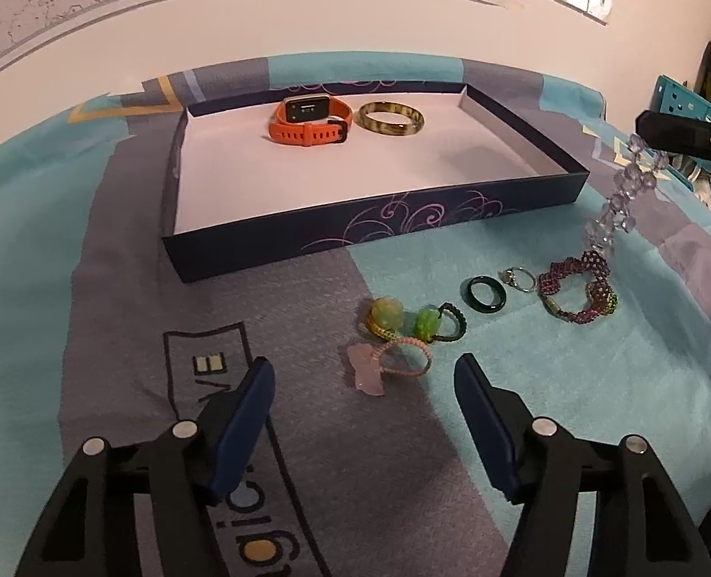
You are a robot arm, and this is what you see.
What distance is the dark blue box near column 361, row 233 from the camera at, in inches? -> approx. 7.1 inches
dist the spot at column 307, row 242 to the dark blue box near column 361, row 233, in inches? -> approx. 1.2 inches
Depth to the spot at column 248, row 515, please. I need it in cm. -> approx. 9.7 centimeters
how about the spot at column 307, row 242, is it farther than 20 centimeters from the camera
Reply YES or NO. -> NO
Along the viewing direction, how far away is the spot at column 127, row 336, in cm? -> approx. 13.7 centimeters
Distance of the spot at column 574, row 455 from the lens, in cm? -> approx. 6.0 centimeters
